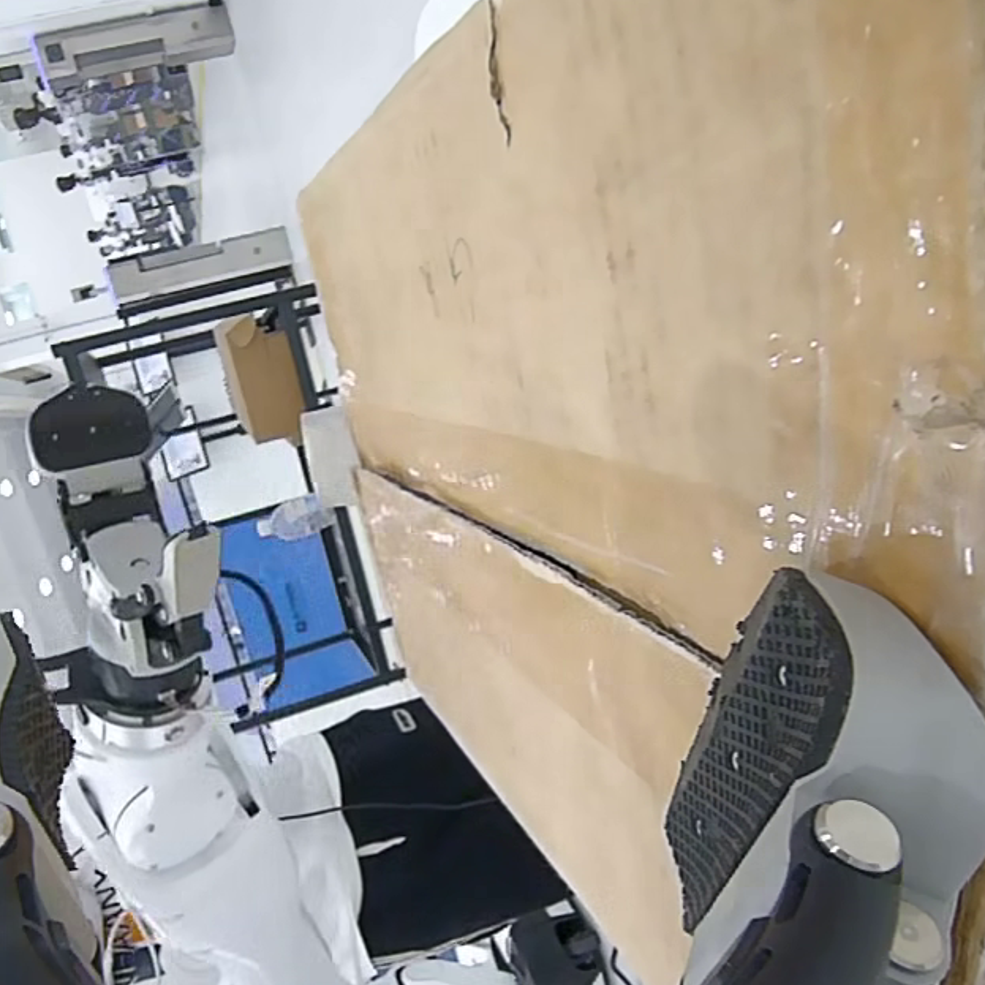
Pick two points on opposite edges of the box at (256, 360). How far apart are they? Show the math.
Real span: about 22.4 cm
Edges: (245, 315), (277, 438)
Span in pixels = sqrt((277 - 245)^2 + (438 - 315)^2) = 127 px
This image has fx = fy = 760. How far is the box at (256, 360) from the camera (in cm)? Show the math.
Depth = focal length * real span / span in pixels = 760 * 22.4 / 127 = 134.0 cm
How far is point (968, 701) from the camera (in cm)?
7.5
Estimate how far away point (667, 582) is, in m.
0.138
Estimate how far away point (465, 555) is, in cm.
24.9
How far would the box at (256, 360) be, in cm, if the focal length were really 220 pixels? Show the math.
Depth = focal length * real span / span in pixels = 220 * 22.4 / 127 = 38.8 cm
